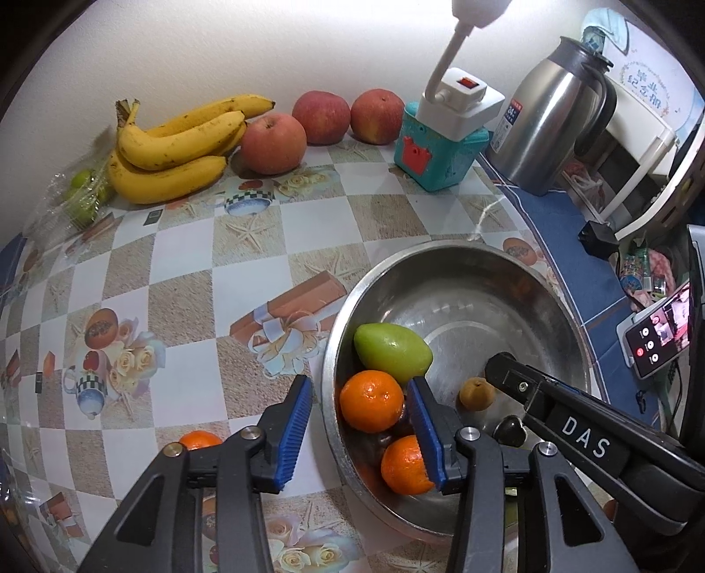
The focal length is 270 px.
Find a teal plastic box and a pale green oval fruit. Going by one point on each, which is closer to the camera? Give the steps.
Teal plastic box: at (436, 154), depth ≈ 23.7 cm
Pale green oval fruit: at (392, 359), depth ≈ 16.6 cm
Depths: 16.6 < 23.7
Closer to the camera: pale green oval fruit
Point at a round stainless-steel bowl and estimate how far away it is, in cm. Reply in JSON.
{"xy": [441, 246], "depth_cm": 20.7}
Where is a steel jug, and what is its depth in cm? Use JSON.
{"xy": [551, 124], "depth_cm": 23.6}
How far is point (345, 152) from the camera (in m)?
0.299
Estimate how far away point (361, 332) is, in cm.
17.3
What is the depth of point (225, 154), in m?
0.257
